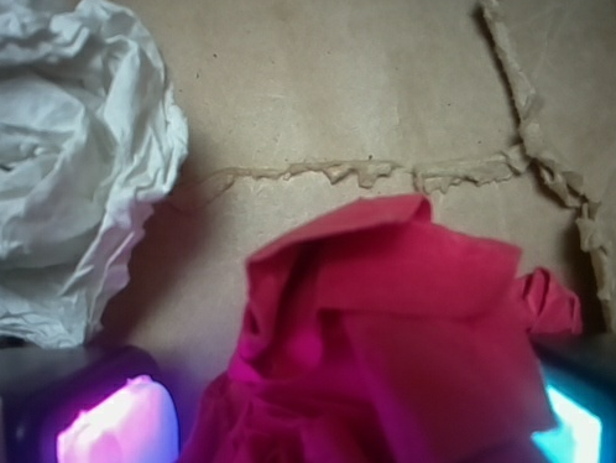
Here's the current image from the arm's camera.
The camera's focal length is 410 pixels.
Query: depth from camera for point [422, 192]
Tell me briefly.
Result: Its depth is about 80 millimetres.
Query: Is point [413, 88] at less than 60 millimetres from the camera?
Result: nope
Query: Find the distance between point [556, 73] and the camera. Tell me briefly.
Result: Roughly 86 millimetres.
